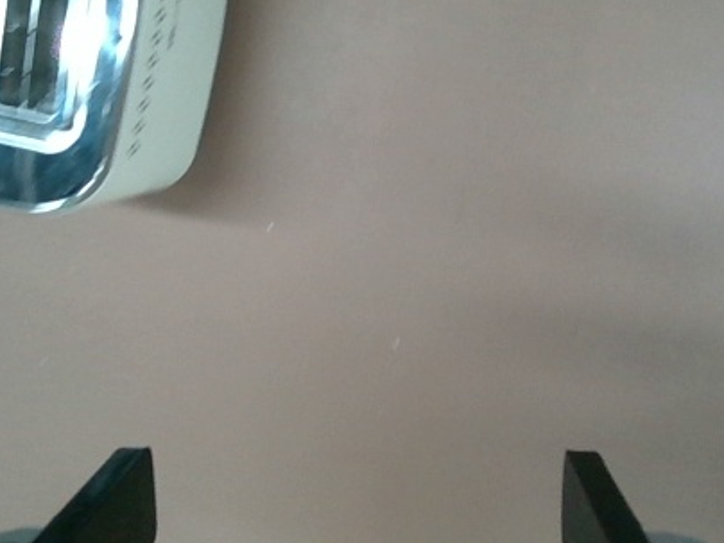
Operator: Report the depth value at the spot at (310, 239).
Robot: 56.8 cm.
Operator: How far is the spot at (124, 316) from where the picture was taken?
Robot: 59.5 cm.
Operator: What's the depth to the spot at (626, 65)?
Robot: 52.1 cm.
